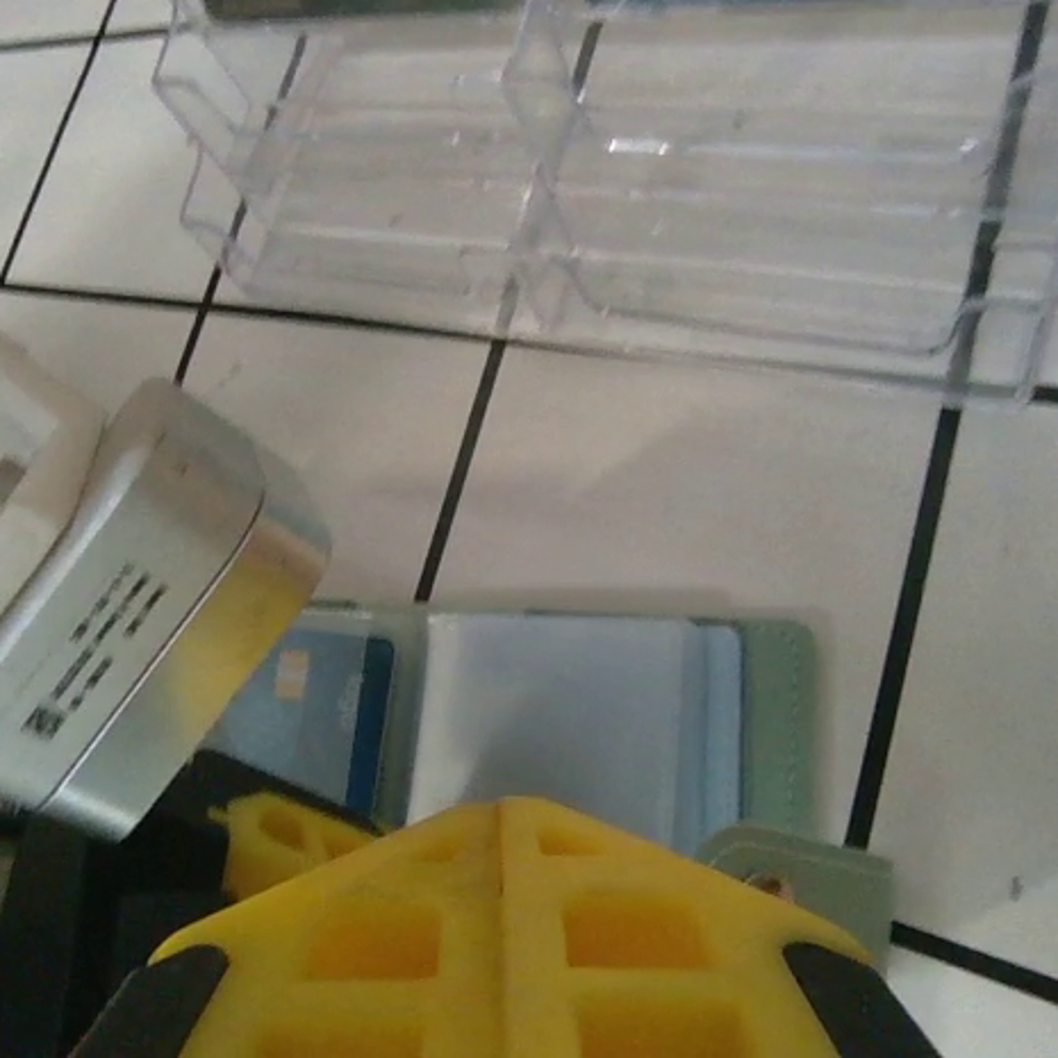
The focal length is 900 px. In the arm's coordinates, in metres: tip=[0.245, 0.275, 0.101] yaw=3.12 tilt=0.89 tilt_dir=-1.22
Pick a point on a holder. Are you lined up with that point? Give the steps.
Holder: pixel (592, 715)
Going straight down, the gripper lands at: (679, 847)
Offset right in the image ≈ -0.015 m
Offset up in the image ≈ 0.025 m
Image right, in the arm's axes = (cos(yaw), sin(yaw)) = (cos(3.12), sin(3.12)) = (-1.000, 0.022)
Image up, in the arm's axes = (-sin(yaw), cos(yaw)) = (-0.022, -1.000)
Move = offset right × image right + offset up × image up = -0.015 × (-1.000, 0.022) + 0.025 × (-0.022, -1.000) = (0.014, -0.025) m
New position = tip + move = (0.245, 0.275) + (0.014, -0.025) = (0.259, 0.250) m
Length of the move = √(0.014² + (-0.025)²) = 0.029 m
Lined up (within 0.02 m)? 0.029 ≥ 0.02, so no
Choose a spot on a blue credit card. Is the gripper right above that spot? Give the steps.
Blue credit card: pixel (308, 708)
Going straight down, the gripper lands at: (679, 847)
Offset right in the image ≈ -0.082 m
Offset up in the image ≈ 0.030 m
Image right, in the arm's axes = (cos(yaw), sin(yaw)) = (cos(3.12), sin(3.12)) = (-1.000, 0.022)
Image up, in the arm's axes = (-sin(yaw), cos(yaw)) = (-0.022, -1.000)
Move = offset right × image right + offset up × image up = -0.082 × (-1.000, 0.022) + 0.030 × (-0.022, -1.000) = (0.081, -0.032) m
New position = tip + move = (0.245, 0.275) + (0.081, -0.032) = (0.326, 0.243) m
Length of the move = √(0.081² + (-0.032)²) = 0.087 m
Lined up (within 0.02 m)? 0.087 ≥ 0.02, so no
